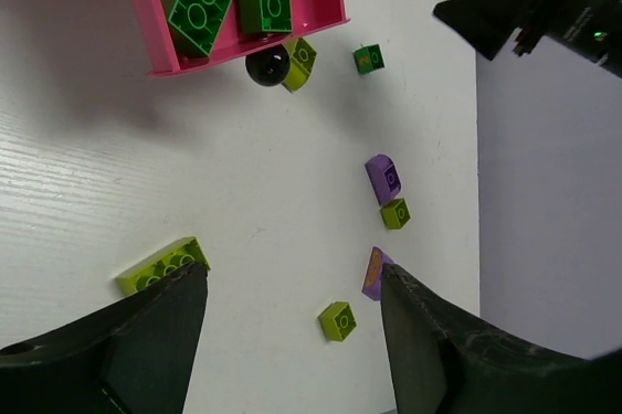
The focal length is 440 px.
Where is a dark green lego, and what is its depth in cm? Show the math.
Location: (368, 56)
Opposite edges: (356, 62), (382, 56)
Span in the image = √((382 − 356)² + (62 − 56)²) = 27 px
True span ≈ 3.6 cm
Distance from the camera = focal length × true span / span in the image = 440 × 3.6 / 27 = 58.7 cm
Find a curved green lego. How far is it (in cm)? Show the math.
Location: (185, 252)
Opposite edges: (116, 279), (202, 252)
Span in the image = √((202 − 116)² + (279 − 252)²) = 90 px
True span ≈ 6.8 cm
Distance from the camera = focal length × true span / span in the image = 440 × 6.8 / 90 = 33.2 cm
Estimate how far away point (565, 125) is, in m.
0.810
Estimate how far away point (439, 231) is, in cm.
70.7
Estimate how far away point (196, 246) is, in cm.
34.9
